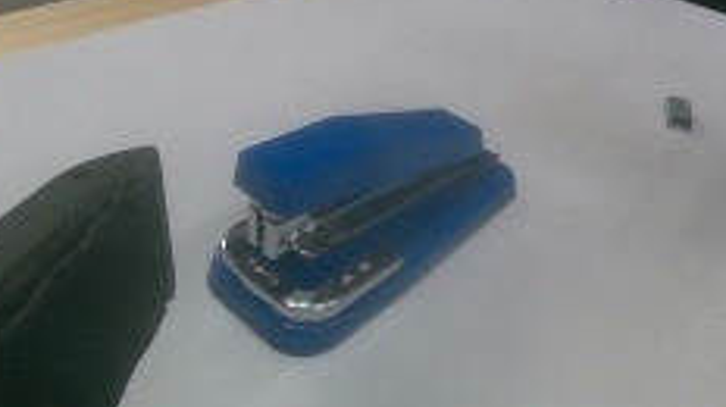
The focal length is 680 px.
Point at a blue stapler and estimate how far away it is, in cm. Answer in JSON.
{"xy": [373, 186], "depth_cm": 23.7}
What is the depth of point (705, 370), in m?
0.234
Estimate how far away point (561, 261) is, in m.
0.274
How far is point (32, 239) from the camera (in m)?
0.064
